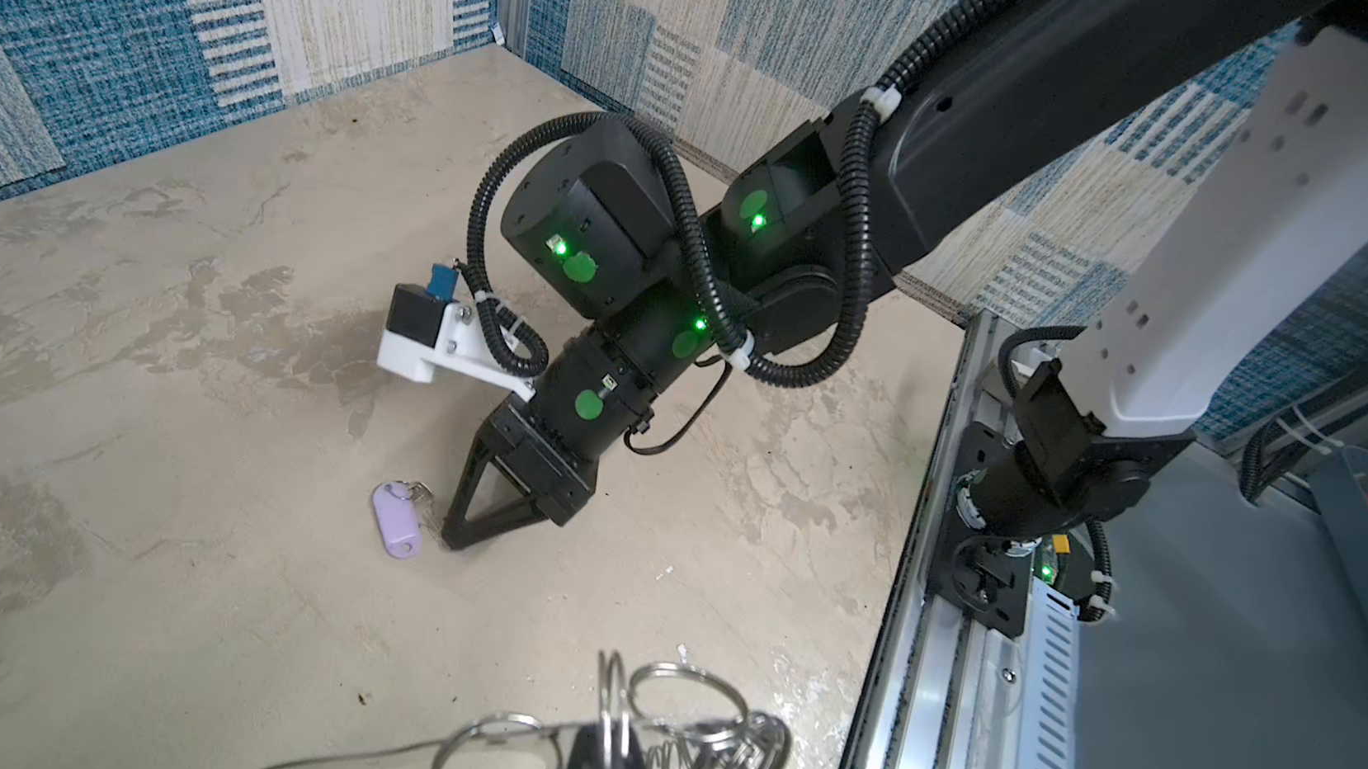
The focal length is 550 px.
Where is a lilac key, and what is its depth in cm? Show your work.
Position in the image: (394, 498)
Endpoints: (389, 483), (404, 559)
Size in the image = √((404 - 389)² + (559 - 483)²) = 77 px
Physical size ≈ 4.8 cm
Depth = focal length · physical size / size in the image = 550 · 4.8 / 77 = 34.3 cm
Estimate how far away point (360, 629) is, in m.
0.312
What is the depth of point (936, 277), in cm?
67.2
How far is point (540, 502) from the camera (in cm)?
30.6
